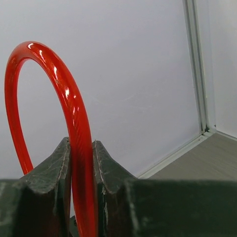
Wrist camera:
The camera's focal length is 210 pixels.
**Lateral shift needed to align the end effector with the sheath at pixel 76,149, in mm?**
left: 3 mm

**Could you estimate how far the sheath at pixel 76,149 is from the camera?
[1] 120 mm
[2] 62 mm
[3] 231 mm**
1

